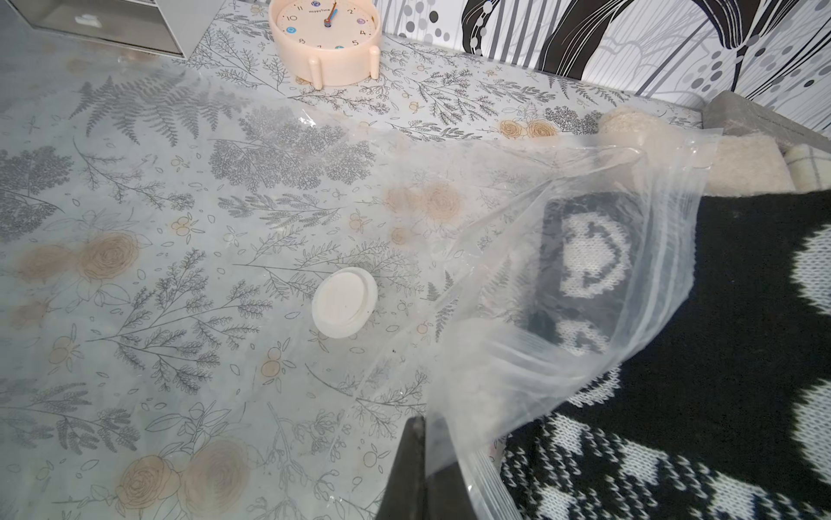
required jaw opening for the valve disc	48 millimeters
